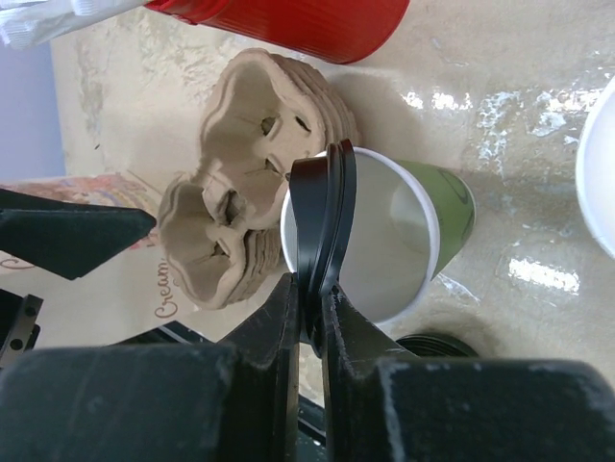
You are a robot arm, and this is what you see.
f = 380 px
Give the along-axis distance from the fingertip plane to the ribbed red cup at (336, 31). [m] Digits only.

0.166

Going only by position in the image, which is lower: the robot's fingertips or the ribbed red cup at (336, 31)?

the robot's fingertips

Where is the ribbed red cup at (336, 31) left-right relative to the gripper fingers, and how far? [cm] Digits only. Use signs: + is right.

1.5

